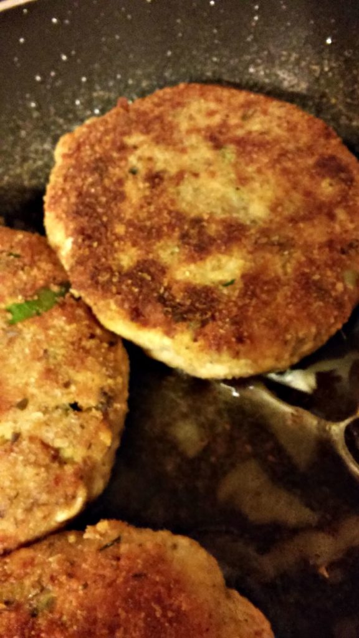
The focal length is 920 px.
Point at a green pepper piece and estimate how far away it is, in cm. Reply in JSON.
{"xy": [36, 303], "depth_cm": 21.6}
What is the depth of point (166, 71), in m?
0.252
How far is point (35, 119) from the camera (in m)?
0.248
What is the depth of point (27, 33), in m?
0.246
